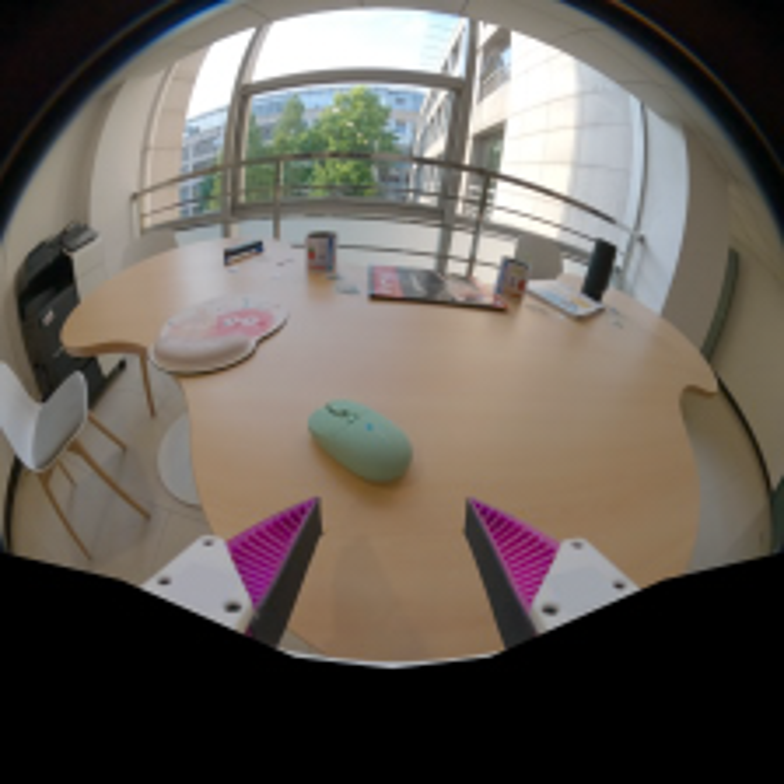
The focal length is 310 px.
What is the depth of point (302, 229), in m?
1.763
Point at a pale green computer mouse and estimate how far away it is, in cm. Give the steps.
Location: (358, 435)
Opposite edges: (339, 462), (384, 417)
Apparent size = √((384 − 339)² + (462 − 417)²) = 64 px
Physical size ≈ 5.3 cm
Depth = focal length × physical size / apparent size = 310 × 5.3 / 64 = 25.7 cm
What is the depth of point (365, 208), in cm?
173.7
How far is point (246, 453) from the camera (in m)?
0.253
